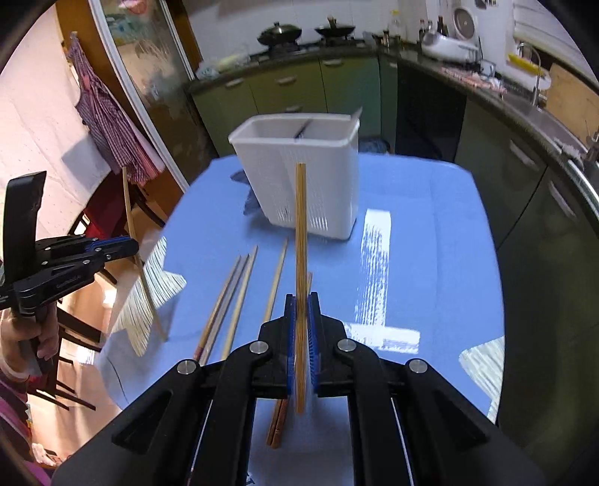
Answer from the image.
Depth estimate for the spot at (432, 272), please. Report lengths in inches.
About 10 inches
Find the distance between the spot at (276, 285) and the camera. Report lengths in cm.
About 30 centimeters
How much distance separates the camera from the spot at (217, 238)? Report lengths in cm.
About 38 centimeters
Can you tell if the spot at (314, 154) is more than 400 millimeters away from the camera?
Nope
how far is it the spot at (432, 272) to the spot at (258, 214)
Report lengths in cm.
About 29 centimeters
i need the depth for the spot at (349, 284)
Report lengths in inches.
About 11 inches
